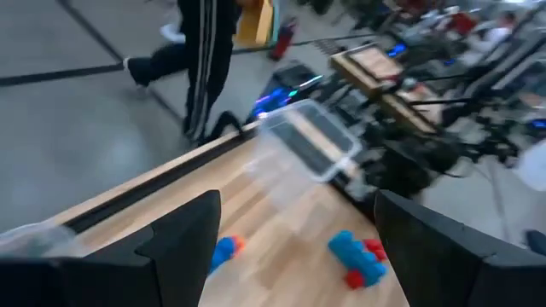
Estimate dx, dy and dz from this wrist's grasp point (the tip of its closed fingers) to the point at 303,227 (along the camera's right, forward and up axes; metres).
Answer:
(0.055, 0.522, -0.144)

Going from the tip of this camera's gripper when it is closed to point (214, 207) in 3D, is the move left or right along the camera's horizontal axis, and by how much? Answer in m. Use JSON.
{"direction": "left", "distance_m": 0.031}

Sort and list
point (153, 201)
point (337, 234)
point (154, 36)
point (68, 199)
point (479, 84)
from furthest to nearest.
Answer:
point (154, 36)
point (479, 84)
point (68, 199)
point (337, 234)
point (153, 201)

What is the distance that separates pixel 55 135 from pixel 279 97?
1333 mm

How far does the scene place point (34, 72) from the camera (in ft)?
5.264

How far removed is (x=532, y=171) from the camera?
4348 millimetres

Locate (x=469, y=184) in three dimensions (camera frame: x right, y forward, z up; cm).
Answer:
(254.0, 356.6, -37.6)

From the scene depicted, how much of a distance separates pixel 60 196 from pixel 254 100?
1.740 metres

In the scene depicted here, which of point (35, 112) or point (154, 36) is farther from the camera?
point (154, 36)

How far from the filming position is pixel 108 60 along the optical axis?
197.1 centimetres

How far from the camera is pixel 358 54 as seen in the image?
6.218 ft

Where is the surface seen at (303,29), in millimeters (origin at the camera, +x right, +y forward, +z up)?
(481, 4644, 2133)

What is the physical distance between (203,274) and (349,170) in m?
0.807

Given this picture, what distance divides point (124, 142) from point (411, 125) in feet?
5.471

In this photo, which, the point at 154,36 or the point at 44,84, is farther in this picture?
the point at 154,36

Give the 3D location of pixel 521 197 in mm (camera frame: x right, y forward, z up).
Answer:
(3783, 4185, -638)

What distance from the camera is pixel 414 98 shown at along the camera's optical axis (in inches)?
69.66

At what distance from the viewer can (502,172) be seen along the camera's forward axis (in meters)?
4.560

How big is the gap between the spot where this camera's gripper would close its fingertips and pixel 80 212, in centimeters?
43.4

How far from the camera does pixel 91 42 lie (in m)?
2.013

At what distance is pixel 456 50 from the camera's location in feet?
9.203

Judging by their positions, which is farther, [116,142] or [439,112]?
[439,112]

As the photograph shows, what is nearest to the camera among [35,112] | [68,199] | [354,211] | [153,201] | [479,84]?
[153,201]

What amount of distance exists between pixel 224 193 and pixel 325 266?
266 millimetres

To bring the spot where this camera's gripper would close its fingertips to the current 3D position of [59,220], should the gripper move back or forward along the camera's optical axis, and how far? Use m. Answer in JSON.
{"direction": "forward", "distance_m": 0.290}

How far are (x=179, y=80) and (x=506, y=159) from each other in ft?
7.205

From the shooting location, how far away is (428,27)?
2741 millimetres
